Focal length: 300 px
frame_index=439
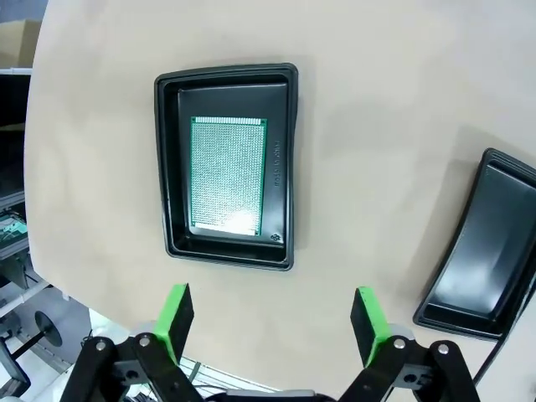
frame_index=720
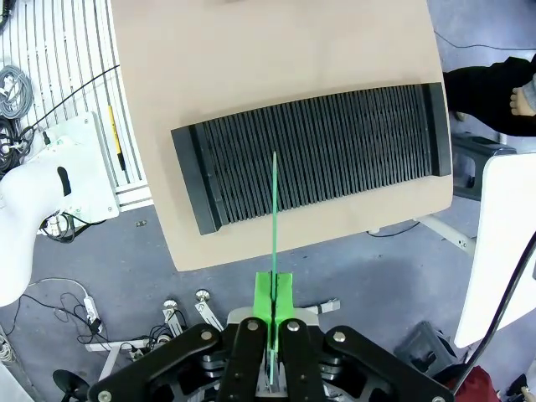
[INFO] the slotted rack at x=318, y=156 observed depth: 19.7 inches
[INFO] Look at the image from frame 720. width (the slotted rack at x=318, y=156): 7.0 inches
